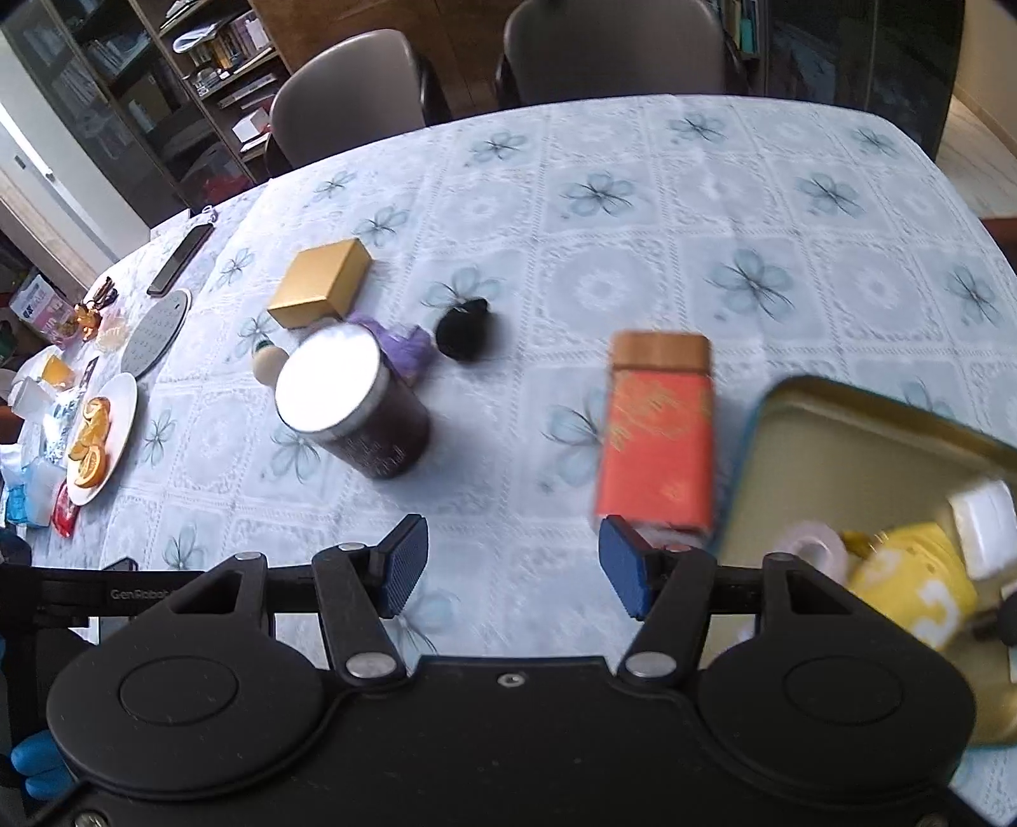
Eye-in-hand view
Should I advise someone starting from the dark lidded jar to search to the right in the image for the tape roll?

yes

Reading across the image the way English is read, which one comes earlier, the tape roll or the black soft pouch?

the black soft pouch

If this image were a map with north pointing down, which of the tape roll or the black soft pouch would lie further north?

the tape roll

